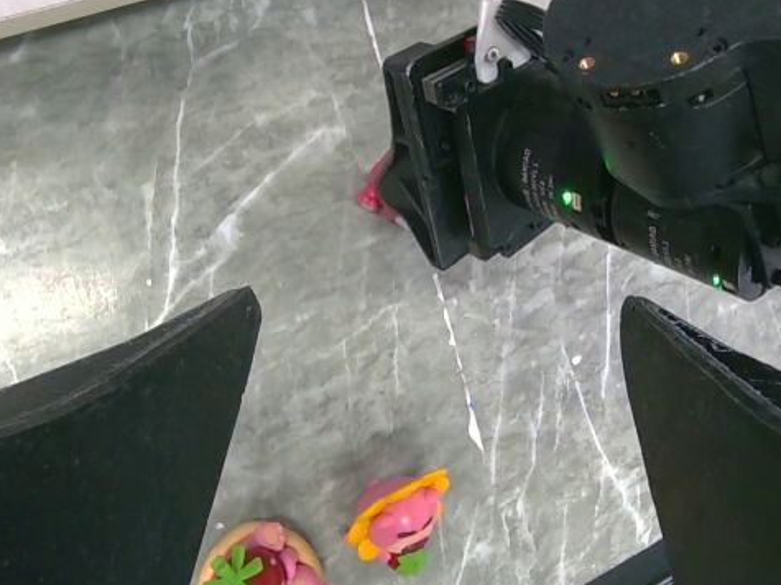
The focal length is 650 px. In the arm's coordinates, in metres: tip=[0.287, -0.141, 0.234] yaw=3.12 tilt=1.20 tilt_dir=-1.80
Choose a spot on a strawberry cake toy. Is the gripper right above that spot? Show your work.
Strawberry cake toy: at (260, 575)
Going straight down, the gripper lands at: (259, 360)
Offset right in the picture ≈ 0.000 m
Offset up in the picture ≈ -0.094 m
Picture right, in the arm's axes = (cos(yaw), sin(yaw)) = (cos(3.12), sin(3.12)) = (-1.000, 0.022)
Picture up, in the arm's axes = (-sin(yaw), cos(yaw)) = (-0.022, -1.000)
Move = offset right × picture right + offset up × picture up = 0.000 × (-1.000, 0.022) + (-0.094) × (-0.022, -1.000) = (0.002, 0.094) m
New position = tip + move = (0.287, -0.141) + (0.002, 0.094) = (0.289, -0.047) m
Distance to move = √(0.002² + 0.094²) = 0.094 m
Lined up (within 0.02 m)? 0.094 ≥ 0.02, so no
